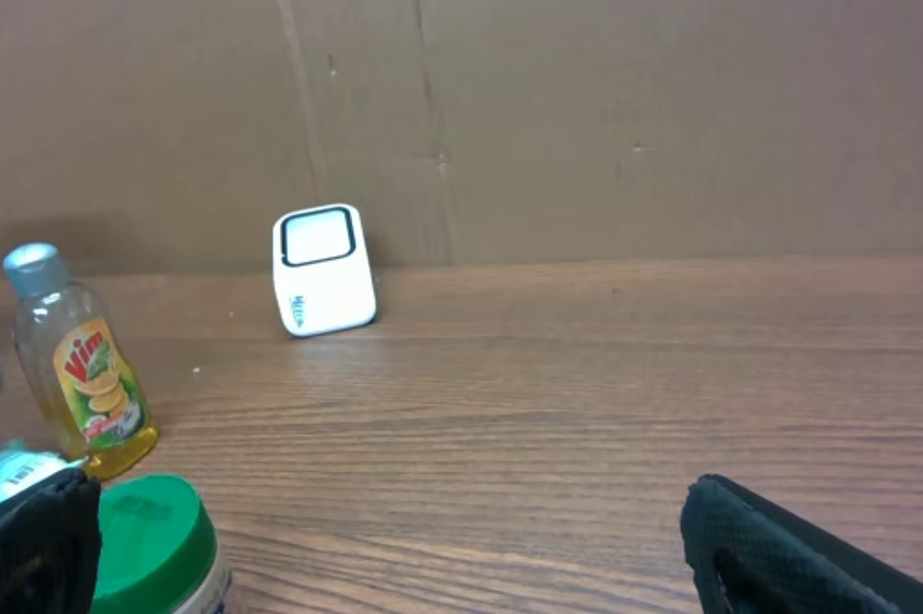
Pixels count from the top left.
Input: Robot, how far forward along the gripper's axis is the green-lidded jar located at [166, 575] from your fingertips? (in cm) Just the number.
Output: 8.6
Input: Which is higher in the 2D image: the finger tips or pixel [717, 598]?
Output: the finger tips
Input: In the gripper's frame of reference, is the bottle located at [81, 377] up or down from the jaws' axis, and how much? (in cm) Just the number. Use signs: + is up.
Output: -14.1
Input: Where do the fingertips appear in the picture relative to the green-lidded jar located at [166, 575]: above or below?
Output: above
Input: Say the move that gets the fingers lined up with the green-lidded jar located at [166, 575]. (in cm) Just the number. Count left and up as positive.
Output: 9.4, -12.5
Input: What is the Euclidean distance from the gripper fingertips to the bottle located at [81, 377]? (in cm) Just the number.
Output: 35.8
